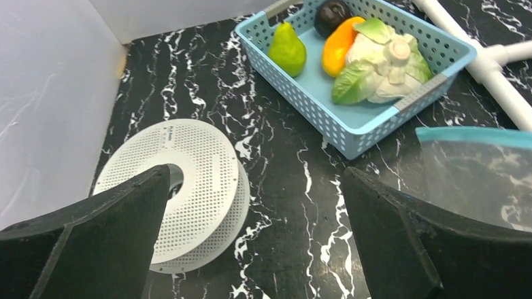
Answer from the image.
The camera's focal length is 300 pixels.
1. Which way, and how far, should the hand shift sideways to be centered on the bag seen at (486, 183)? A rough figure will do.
right by 28cm
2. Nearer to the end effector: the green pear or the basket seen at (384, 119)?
the basket
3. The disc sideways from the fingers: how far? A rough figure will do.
left by 10cm
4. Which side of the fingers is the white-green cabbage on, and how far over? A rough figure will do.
right by 17cm
